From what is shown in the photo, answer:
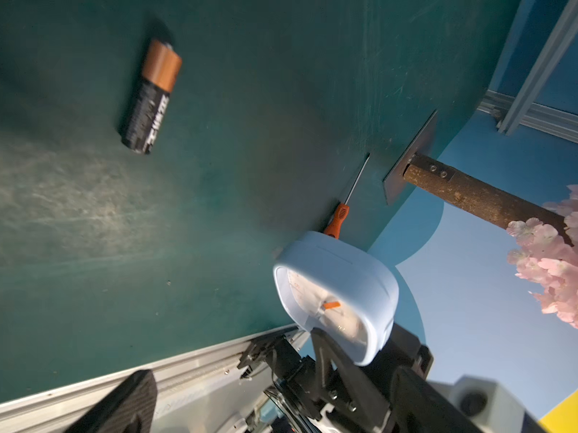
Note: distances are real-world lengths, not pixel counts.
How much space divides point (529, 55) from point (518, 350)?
1.909 feet

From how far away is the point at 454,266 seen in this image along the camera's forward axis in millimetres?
636

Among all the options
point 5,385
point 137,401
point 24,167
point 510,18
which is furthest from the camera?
point 510,18

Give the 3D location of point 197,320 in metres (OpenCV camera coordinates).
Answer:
(-0.112, 0.118, 0.280)

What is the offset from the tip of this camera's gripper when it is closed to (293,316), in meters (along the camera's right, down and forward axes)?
(0.009, 0.036, 0.143)

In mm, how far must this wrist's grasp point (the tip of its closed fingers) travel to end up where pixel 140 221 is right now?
128

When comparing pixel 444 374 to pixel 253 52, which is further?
pixel 444 374

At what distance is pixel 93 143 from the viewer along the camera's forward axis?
11.8 cm

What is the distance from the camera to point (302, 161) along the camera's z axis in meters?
0.254

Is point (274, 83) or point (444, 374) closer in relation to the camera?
point (274, 83)

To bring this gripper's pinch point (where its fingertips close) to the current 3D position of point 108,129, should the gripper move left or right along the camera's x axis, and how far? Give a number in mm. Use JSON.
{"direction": "left", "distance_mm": 86}

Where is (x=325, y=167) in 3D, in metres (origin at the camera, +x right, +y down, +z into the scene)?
(0.041, -0.052, 0.294)

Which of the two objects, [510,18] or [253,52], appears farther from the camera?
[510,18]

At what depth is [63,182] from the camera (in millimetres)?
117

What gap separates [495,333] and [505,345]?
0.029 meters

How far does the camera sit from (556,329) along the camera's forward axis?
0.540 m

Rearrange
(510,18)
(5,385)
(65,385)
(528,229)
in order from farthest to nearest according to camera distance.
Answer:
(510,18) > (528,229) > (65,385) > (5,385)

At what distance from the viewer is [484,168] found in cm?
63.3

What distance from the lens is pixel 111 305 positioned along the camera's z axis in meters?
0.178

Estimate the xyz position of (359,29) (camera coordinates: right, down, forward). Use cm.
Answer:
(5.6, -14.2, 21.1)

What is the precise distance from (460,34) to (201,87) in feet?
1.244

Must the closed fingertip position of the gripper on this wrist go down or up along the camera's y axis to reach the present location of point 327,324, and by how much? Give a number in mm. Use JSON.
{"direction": "down", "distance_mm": 40}

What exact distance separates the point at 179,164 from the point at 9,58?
0.263 feet

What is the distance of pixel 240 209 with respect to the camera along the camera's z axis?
226mm

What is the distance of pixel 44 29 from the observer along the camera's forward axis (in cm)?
9.1

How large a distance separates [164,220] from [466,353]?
29.34 inches

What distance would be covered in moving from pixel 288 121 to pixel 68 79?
0.470 ft
